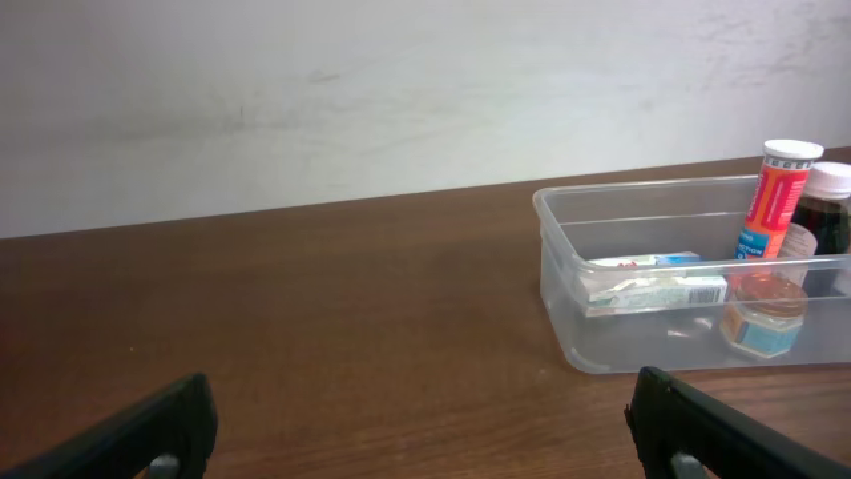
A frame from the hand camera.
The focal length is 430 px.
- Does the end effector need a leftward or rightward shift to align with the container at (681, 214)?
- Right
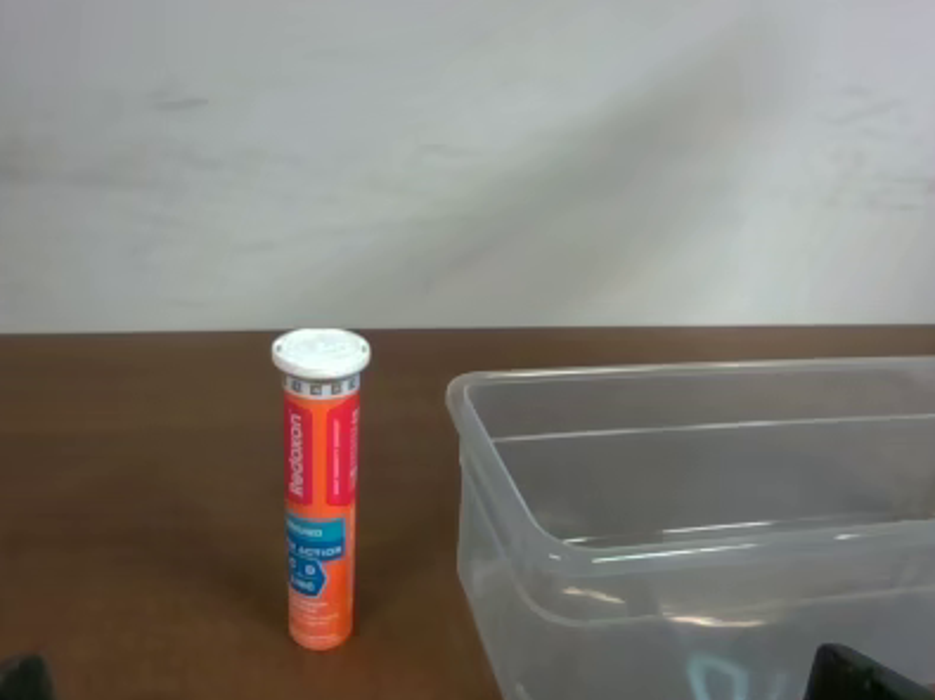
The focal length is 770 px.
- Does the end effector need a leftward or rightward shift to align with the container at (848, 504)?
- Right
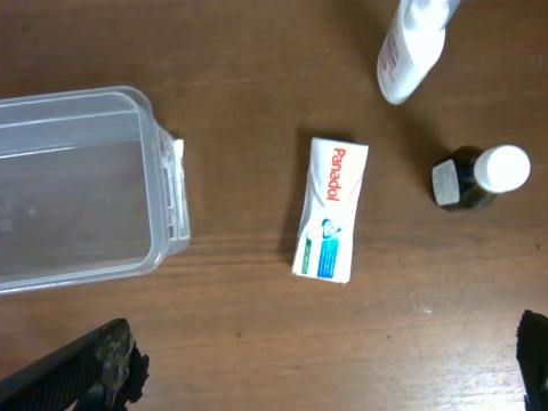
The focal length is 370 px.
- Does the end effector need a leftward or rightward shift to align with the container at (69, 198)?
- Left
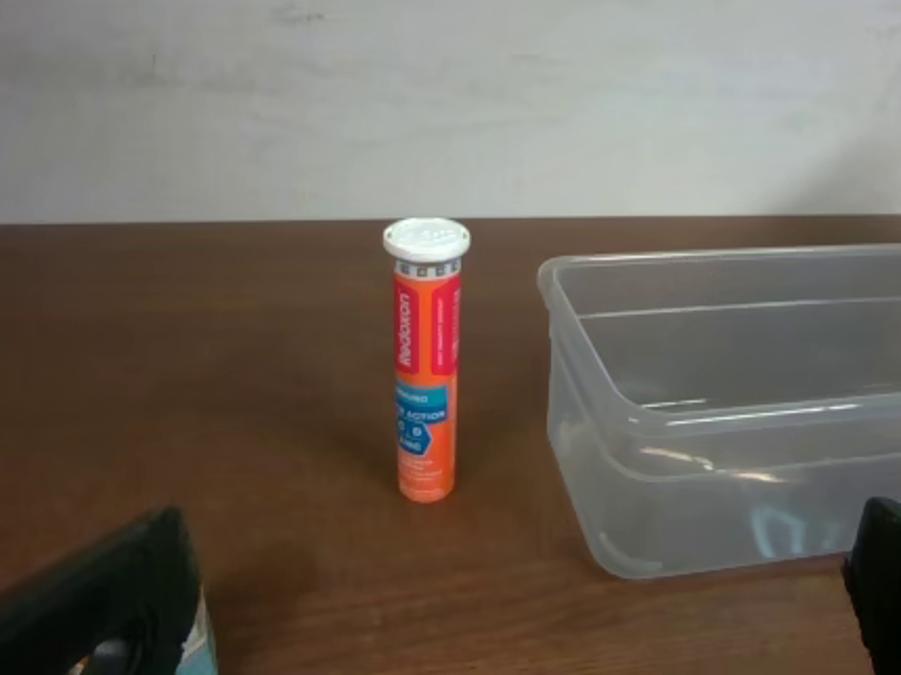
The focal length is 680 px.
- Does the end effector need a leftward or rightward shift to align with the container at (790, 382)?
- Right
